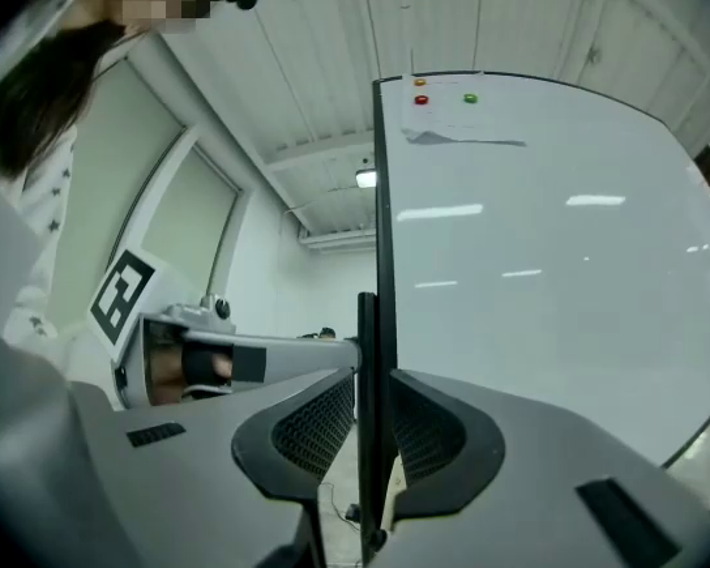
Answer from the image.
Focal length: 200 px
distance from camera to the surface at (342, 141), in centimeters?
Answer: 149.4 centimeters
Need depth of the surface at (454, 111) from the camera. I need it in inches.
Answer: 10.2 inches
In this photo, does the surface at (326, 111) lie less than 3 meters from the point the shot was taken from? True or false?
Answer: True
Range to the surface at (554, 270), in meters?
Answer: 0.158 meters
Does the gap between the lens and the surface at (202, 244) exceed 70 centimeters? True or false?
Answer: True
